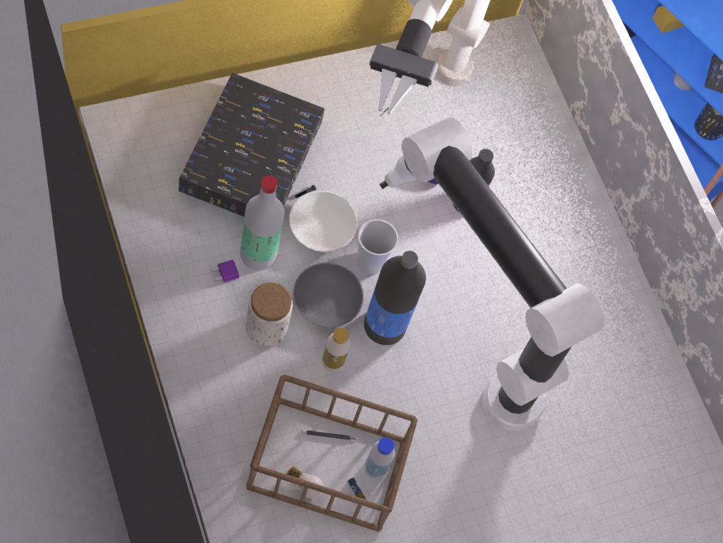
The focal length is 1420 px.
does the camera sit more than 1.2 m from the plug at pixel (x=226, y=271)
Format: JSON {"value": true}
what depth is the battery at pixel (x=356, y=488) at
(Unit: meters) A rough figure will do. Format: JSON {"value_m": 2.7}
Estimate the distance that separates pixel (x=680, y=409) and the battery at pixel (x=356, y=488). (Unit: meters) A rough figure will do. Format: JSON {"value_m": 0.7}
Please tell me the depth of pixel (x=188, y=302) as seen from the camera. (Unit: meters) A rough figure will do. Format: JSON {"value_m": 2.9}
